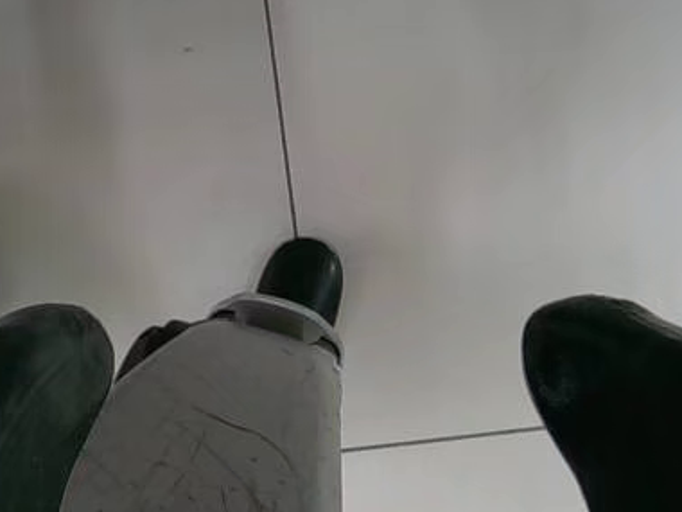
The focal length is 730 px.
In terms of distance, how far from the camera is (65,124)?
573 millimetres

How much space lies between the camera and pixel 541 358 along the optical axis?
101mm

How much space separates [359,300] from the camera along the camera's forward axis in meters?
0.580

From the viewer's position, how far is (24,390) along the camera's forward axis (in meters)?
0.072

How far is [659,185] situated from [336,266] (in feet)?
0.824

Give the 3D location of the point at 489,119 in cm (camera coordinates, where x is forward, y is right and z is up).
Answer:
(57.7, 11.2, 10.6)

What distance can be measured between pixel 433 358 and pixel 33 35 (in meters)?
0.417

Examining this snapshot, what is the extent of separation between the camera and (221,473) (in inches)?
5.36

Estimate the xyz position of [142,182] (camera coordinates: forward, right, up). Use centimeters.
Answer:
(57.4, -16.1, 6.0)

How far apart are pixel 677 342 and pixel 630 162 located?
0.534 metres

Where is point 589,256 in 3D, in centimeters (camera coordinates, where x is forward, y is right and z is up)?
(57.8, 18.7, 0.0)

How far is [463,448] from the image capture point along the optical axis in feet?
1.964

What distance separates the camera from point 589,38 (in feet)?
1.898

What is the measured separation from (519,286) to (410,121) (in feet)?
0.503

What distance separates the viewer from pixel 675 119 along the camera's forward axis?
580mm

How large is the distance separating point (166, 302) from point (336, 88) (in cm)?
21.8

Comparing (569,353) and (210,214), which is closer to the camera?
(569,353)

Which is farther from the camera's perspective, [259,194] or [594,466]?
[259,194]

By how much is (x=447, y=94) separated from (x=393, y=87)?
0.137 ft

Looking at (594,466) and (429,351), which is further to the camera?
(429,351)

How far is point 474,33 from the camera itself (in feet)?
1.892
